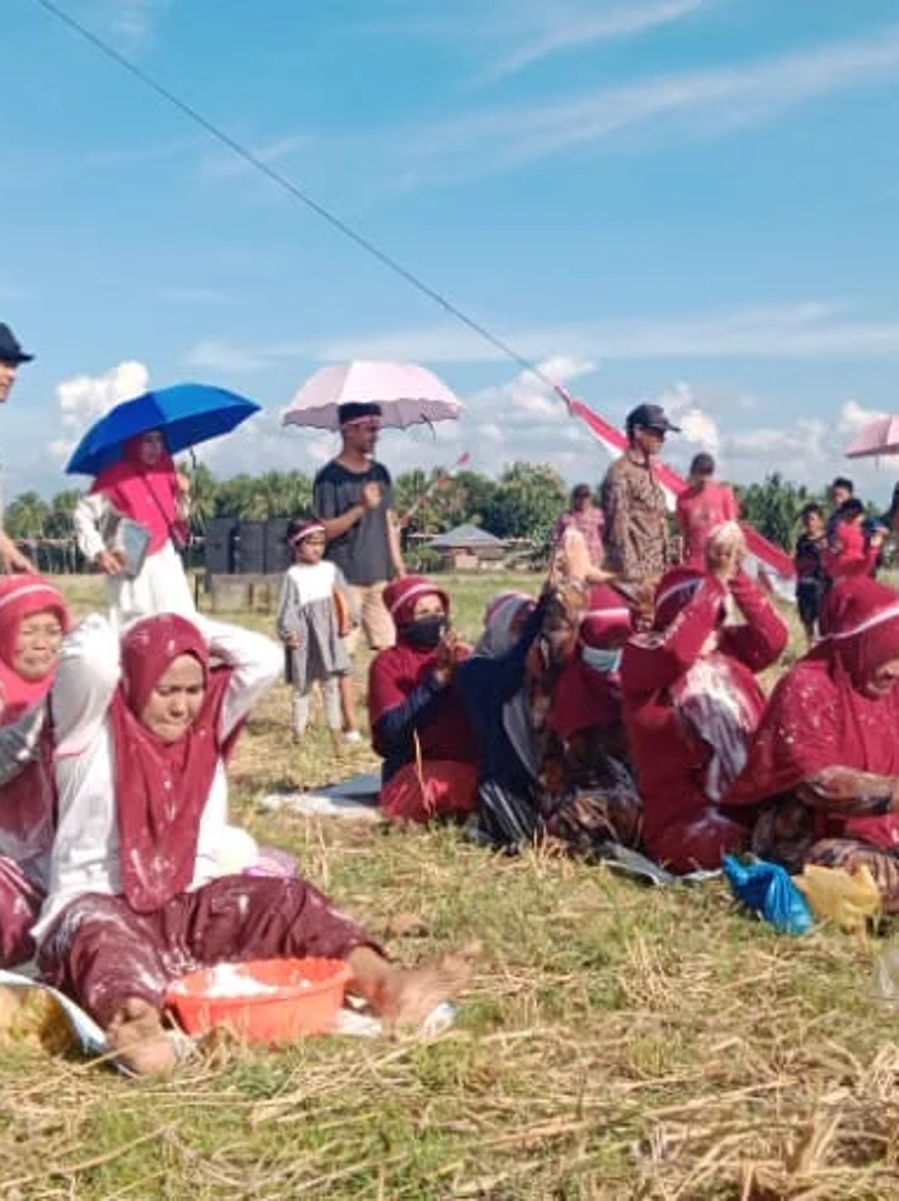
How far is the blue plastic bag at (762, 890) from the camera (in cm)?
530.1
